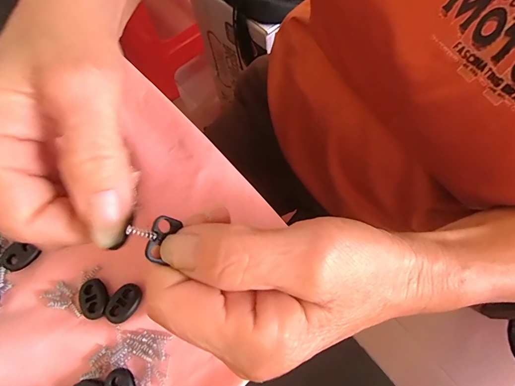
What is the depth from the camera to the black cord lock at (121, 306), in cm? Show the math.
Edge pixels: (139, 286), (108, 320)
Physical span across the view ≈ 2.5 cm
Span in pixels = √((139 − 108)² + (320 − 286)²) = 46 px
Focal length ≈ 330 px
Distance from the camera = focal length × physical span / span in pixels = 330 × 2.5 / 46 = 17.9 cm
